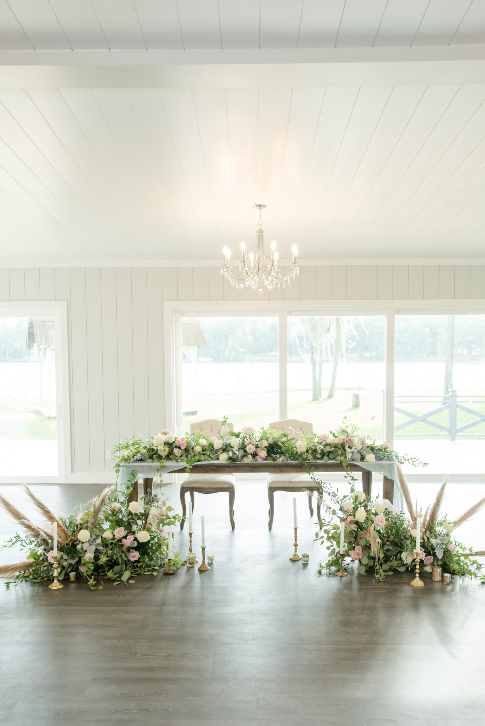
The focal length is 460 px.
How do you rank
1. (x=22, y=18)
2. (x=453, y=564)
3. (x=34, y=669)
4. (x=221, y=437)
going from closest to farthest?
(x=22, y=18) < (x=34, y=669) < (x=453, y=564) < (x=221, y=437)

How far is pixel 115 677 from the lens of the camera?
80.6 inches

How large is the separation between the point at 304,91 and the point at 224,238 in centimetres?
226

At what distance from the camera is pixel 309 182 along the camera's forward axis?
303cm

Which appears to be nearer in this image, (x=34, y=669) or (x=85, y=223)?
(x=34, y=669)

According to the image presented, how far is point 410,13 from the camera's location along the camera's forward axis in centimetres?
165

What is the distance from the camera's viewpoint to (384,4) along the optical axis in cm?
160

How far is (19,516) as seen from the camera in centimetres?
289

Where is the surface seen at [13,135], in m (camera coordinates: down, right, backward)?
(-1.22, -1.23, -2.44)

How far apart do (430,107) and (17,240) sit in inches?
144

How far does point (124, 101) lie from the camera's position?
2.13 metres

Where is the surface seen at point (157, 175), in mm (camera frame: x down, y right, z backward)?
(-1195, -542, -2916)

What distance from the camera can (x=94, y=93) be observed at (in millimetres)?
2070

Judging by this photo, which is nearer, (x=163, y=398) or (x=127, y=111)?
(x=127, y=111)

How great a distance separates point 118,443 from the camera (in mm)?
5266

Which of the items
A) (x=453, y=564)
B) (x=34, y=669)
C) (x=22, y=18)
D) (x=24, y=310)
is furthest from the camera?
(x=24, y=310)

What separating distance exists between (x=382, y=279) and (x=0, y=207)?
3853 millimetres

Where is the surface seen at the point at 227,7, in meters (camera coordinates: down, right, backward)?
(-1.26, -0.05, -1.62)

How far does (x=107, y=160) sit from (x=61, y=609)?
2620 millimetres

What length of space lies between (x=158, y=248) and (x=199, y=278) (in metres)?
0.72

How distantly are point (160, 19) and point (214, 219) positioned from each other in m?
2.09

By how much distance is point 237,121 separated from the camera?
7.54 ft

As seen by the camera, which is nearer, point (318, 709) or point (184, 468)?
point (318, 709)
